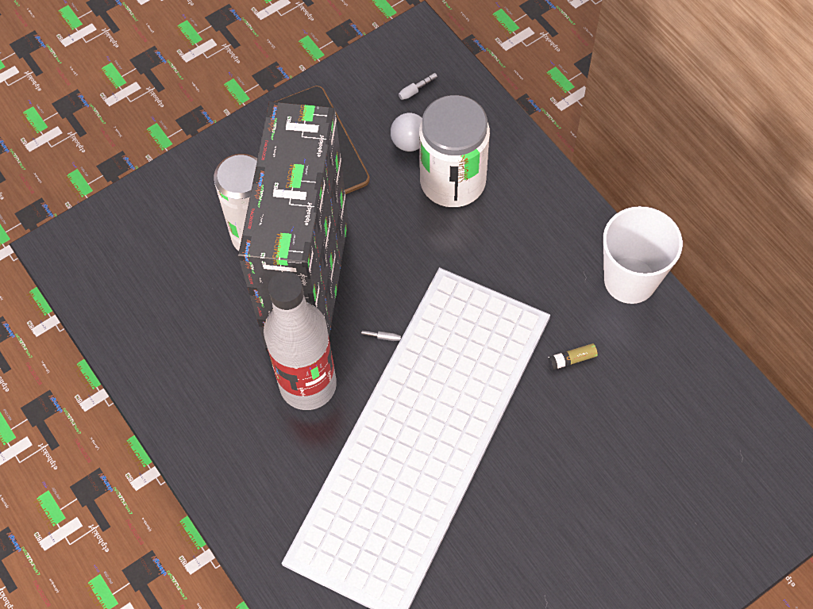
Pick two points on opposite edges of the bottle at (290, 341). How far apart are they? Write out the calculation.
Real size ≈ 5.6 cm
Endpoints: (268, 346), (327, 334)
Size in pixels = √((327 - 268)² + (346 - 334)²) = 60 px
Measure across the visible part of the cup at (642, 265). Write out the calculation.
Real size ≈ 10.1 cm
Endpoints: (642, 207), (642, 300)
Size in pixels = 300 - 207 = 93 px
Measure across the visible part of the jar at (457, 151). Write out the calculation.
Real size ≈ 7.2 cm
Endpoints: (419, 151), (487, 151)
Size in pixels = 487 - 419 = 68 px
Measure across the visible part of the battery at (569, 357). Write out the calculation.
Real size ≈ 5.1 cm
Endpoints: (550, 363), (596, 349)
Size in pixels = √((596 - 550)² + (363 - 349)²) = 48 px
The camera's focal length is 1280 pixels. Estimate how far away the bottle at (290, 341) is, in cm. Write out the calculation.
Distance from the camera = focal length × real size / size in pixels = 1280 × 5.6 / 60 = 119.5 cm
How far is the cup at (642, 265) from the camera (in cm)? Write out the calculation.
Distance from the camera = focal length × real size / size in pixels = 1280 × 10.1 / 93 = 139.0 cm
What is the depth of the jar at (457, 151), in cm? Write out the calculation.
Distance from the camera = focal length × real size / size in pixels = 1280 × 7.2 / 68 = 135.5 cm
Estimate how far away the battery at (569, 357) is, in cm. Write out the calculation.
Distance from the camera = focal length × real size / size in pixels = 1280 × 5.1 / 48 = 136.0 cm
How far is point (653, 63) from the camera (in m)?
1.839
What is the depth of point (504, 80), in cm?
241.2
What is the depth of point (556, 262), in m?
1.399
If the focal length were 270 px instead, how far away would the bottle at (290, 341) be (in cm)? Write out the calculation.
Distance from the camera = focal length × real size / size in pixels = 270 × 5.6 / 60 = 25.2 cm
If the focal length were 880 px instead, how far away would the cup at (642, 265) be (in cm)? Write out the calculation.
Distance from the camera = focal length × real size / size in pixels = 880 × 10.1 / 93 = 95.6 cm
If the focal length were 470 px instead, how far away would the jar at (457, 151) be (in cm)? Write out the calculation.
Distance from the camera = focal length × real size / size in pixels = 470 × 7.2 / 68 = 49.8 cm
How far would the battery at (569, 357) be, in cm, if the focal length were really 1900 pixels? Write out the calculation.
Distance from the camera = focal length × real size / size in pixels = 1900 × 5.1 / 48 = 201.9 cm
